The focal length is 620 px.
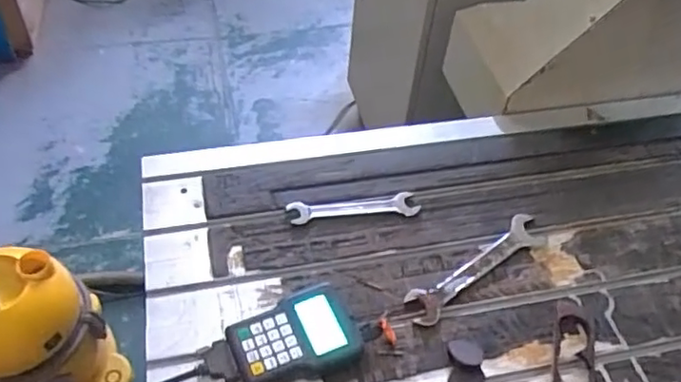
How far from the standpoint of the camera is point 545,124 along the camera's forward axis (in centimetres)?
107.6

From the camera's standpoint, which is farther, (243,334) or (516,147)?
(516,147)

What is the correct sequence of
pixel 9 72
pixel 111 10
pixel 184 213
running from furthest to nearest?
pixel 111 10
pixel 9 72
pixel 184 213

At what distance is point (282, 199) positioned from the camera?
2.995ft

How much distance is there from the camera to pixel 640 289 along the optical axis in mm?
857

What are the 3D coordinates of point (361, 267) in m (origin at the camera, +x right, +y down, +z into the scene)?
(0.030, 0.106, 0.854)

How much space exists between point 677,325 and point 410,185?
41.0cm

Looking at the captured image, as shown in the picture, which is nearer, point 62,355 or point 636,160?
point 636,160

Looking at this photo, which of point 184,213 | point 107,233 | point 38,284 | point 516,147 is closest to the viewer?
point 184,213

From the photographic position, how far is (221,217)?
2.958ft

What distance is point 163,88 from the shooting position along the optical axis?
2235 millimetres

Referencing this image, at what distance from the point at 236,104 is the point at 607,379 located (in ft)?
5.363

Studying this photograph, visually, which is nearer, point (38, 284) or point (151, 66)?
point (38, 284)

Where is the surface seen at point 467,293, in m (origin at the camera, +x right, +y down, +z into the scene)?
(0.170, 0.137, 0.829)

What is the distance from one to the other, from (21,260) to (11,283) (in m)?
0.049

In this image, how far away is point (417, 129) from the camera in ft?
3.398

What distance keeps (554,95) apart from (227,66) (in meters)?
1.501

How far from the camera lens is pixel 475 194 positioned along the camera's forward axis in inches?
37.52

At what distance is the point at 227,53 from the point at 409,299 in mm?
1782

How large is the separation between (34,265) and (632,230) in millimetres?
1108

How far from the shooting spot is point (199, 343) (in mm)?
768

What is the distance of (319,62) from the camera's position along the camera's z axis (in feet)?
7.588

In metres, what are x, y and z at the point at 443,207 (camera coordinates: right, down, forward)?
(0.155, 0.025, 0.927)
